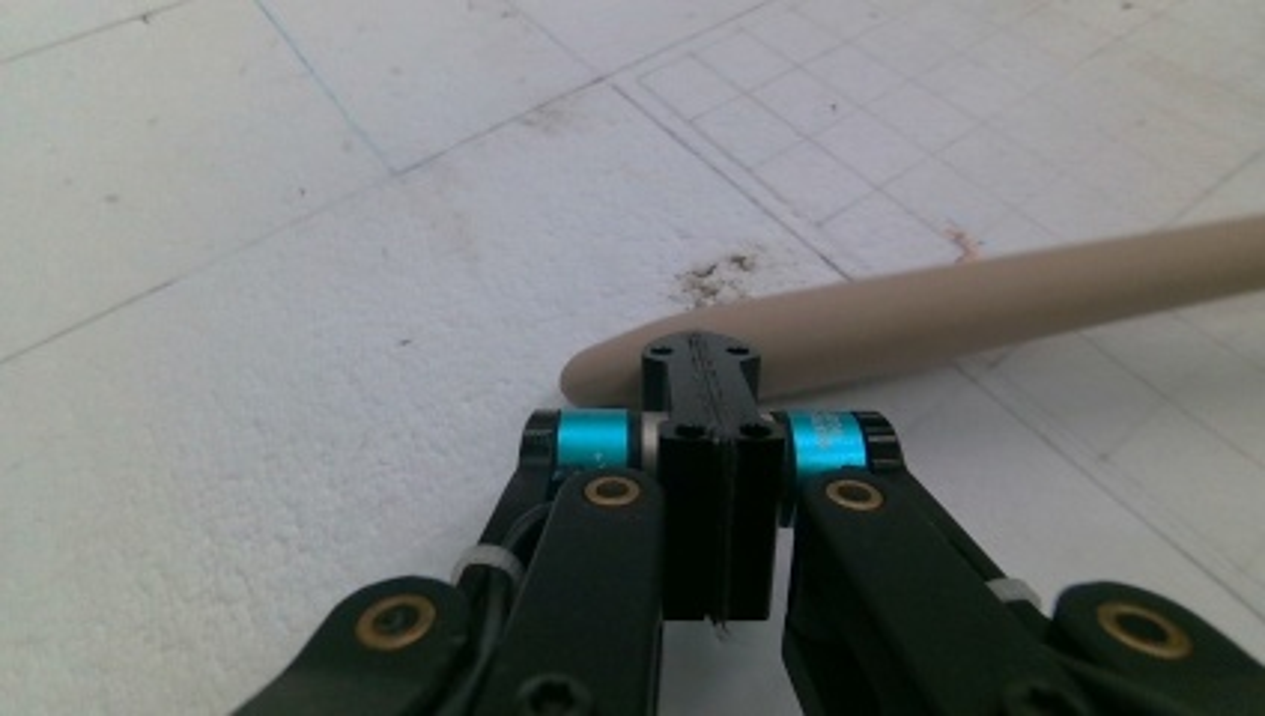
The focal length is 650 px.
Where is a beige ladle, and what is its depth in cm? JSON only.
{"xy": [836, 335], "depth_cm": 9.5}
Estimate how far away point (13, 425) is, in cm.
12.7
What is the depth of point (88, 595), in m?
0.108
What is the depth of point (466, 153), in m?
0.167
